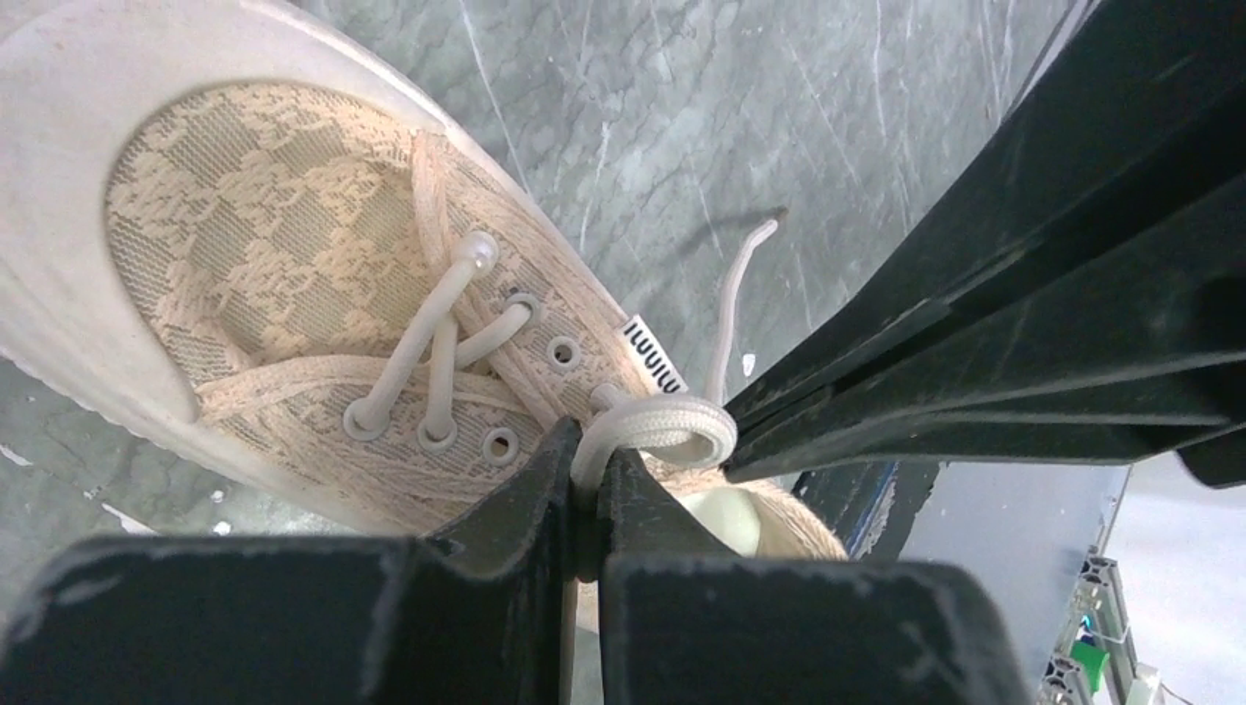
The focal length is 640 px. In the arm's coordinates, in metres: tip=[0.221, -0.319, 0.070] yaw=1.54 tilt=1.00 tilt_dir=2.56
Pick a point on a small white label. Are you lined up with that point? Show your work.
Small white label: at (651, 360)
Going straight down, the gripper lands at: (595, 430)
Offset right in the picture ≈ 0.020 m
Offset up in the picture ≈ 0.016 m
Picture right, in the arm's axes = (cos(yaw), sin(yaw)) = (cos(1.54), sin(1.54)) = (0.031, 1.000)
Picture up, in the arm's axes = (-sin(yaw), cos(yaw)) = (-1.000, 0.031)
Move = offset right · picture right + offset up · picture up = 0.020 · (0.031, 1.000) + 0.016 · (-1.000, 0.031) = (-0.015, 0.020) m
Goal = tip + move = (0.221, -0.319) + (-0.015, 0.020) = (0.206, -0.299) m
Distance to move = √((-0.015)² + 0.020²) = 0.025 m
Lined up (within 0.02 m)? 0.025 ≥ 0.02, so no
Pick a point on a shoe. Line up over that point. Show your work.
Shoe: at (296, 290)
Going straight down, the gripper lands at: (595, 430)
Offset right in the picture ≈ -0.058 m
Offset up in the picture ≈ 0.032 m
Picture right, in the arm's axes = (cos(yaw), sin(yaw)) = (cos(1.54), sin(1.54)) = (0.031, 1.000)
Picture up, in the arm's axes = (-sin(yaw), cos(yaw)) = (-1.000, 0.031)
Move = offset right · picture right + offset up · picture up = -0.058 · (0.031, 1.000) + 0.032 · (-1.000, 0.031) = (-0.034, -0.057) m
Goal = tip + move = (0.221, -0.319) + (-0.034, -0.057) = (0.187, -0.376) m
Distance to move = √((-0.034)² + (-0.057)²) = 0.066 m
Lined up before moving (within 0.02 m)? 0.066 ≥ 0.02, so no
